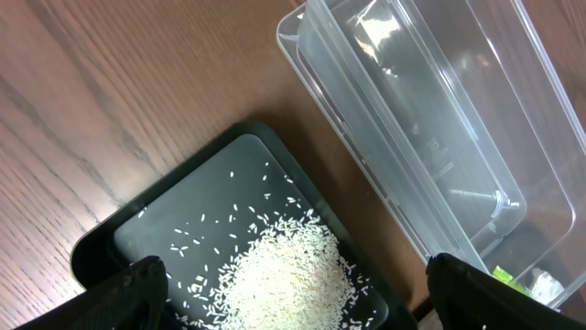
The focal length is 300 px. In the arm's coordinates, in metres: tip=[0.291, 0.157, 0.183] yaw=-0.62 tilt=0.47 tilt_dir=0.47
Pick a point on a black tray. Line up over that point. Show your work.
Black tray: at (114, 246)
Where the gripper would land: (247, 193)
Offset right in the picture ≈ -0.116 m
Offset up in the picture ≈ -0.045 m
Picture right, in the arm's axes = (cos(yaw), sin(yaw)) = (cos(-0.62), sin(-0.62)) = (0.814, -0.581)
Picture up, in the arm's axes = (-sin(yaw), cos(yaw)) = (0.581, 0.814)
Move = offset right × picture right + offset up × picture up = -0.116 × (0.814, -0.581) + (-0.045) × (0.581, 0.814) = (-0.121, 0.031) m
Target = tip + move = (0.291, 0.157) + (-0.121, 0.031) = (0.170, 0.188) m
Distance to move = √((-0.121)² + 0.031²) = 0.125 m
Lined up to begin with (within 0.02 m)? 0.125 ≥ 0.02, so no
